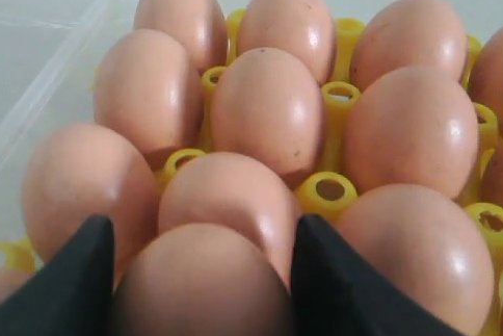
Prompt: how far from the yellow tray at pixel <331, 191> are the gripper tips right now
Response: 68 millimeters

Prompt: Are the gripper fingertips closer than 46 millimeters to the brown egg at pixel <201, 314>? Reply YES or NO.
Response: YES

